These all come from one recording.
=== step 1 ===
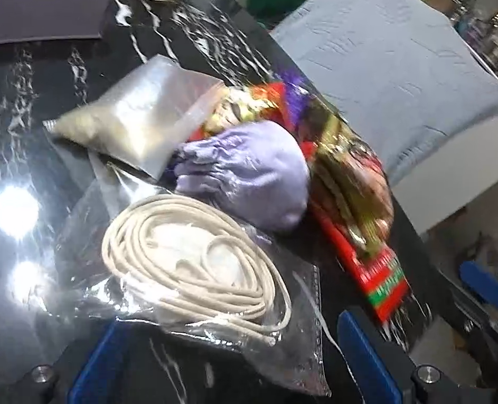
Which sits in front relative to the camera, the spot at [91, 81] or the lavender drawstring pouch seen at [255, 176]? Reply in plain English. Of the lavender drawstring pouch seen at [255, 176] and the spot at [91, 81], the one nearer the lens is the lavender drawstring pouch seen at [255, 176].
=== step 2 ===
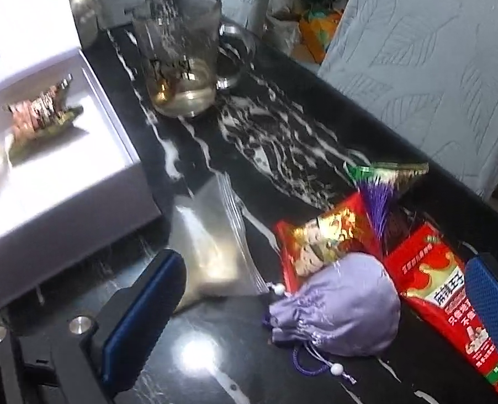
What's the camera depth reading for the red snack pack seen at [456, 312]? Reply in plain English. The distance from the camera to the red snack pack seen at [456, 312] comes out to 18.9cm.
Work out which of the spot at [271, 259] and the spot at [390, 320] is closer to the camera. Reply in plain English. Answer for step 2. Of the spot at [271, 259] and the spot at [390, 320], the shallower in depth is the spot at [390, 320].
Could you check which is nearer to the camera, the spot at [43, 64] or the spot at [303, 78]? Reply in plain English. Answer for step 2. Of the spot at [43, 64] and the spot at [303, 78], the one in front from the camera's view is the spot at [43, 64].
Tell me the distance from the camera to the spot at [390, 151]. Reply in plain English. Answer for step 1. The distance between the lens and the spot at [390, 151] is 52.3cm.
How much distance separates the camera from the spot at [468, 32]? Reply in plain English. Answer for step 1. The distance between the lens and the spot at [468, 32] is 124.8cm.
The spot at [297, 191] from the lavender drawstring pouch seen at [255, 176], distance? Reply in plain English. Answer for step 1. Straight-line distance, the spot at [297, 191] to the lavender drawstring pouch seen at [255, 176]: 2.4cm.
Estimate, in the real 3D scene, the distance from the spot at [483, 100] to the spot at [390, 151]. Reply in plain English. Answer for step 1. The 3D distance between the spot at [483, 100] and the spot at [390, 151] comes to 20.1cm.
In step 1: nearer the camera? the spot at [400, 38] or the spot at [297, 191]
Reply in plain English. The nearer to the camera, of the spot at [400, 38] and the spot at [297, 191], is the spot at [297, 191].
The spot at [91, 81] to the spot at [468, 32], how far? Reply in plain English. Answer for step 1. The spot at [468, 32] lies at a distance from the spot at [91, 81] of about 185.1cm.
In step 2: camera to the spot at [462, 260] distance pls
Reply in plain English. The distance from the camera to the spot at [462, 260] is 22.5cm.
